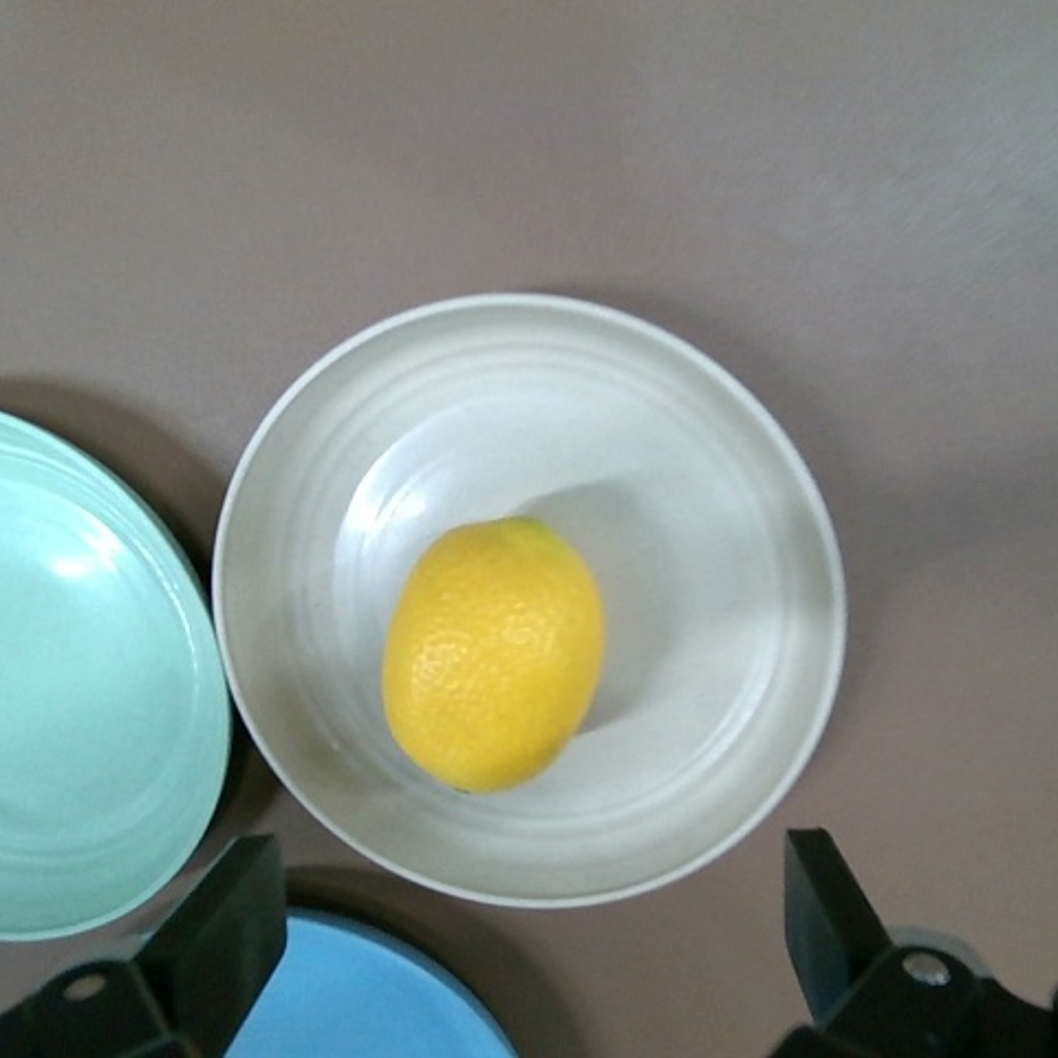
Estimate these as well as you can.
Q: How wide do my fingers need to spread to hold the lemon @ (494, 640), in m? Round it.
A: 0.06
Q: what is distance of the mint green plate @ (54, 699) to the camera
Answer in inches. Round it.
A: 12
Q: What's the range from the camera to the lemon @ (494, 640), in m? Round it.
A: 0.23
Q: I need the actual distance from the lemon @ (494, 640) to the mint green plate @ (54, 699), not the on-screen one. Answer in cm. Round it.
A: 20
